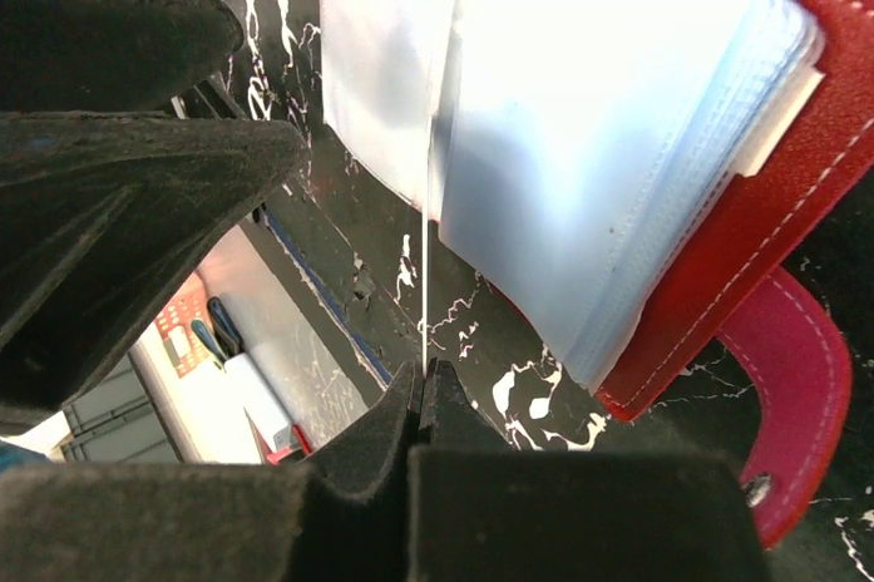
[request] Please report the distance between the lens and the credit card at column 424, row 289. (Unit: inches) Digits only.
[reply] 8.5
